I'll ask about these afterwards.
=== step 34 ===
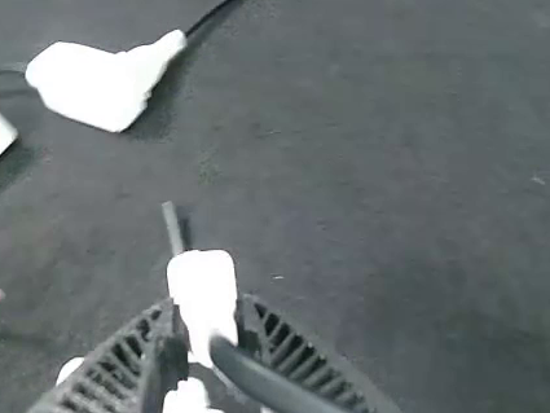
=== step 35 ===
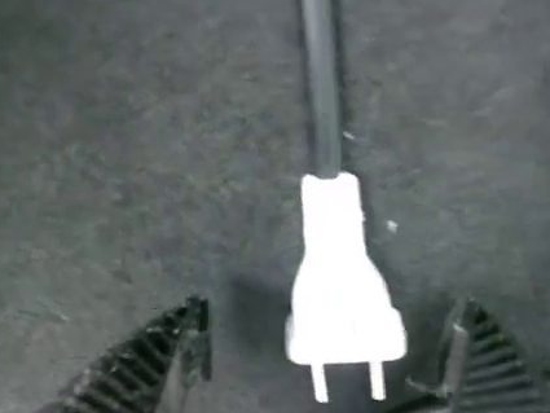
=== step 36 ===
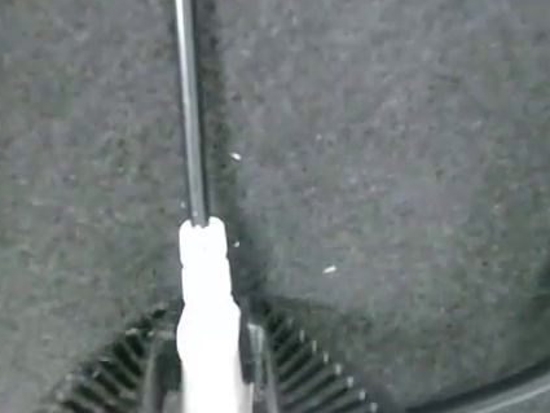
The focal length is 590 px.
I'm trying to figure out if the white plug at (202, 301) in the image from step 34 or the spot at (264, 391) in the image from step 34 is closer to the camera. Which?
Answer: The spot at (264, 391) in the image from step 34.
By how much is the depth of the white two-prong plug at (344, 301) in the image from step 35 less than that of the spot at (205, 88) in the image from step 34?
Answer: 16.3 centimetres.
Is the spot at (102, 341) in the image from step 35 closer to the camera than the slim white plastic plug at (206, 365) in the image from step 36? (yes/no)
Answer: No.
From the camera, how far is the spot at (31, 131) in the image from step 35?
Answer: Approx. 11.5 centimetres.
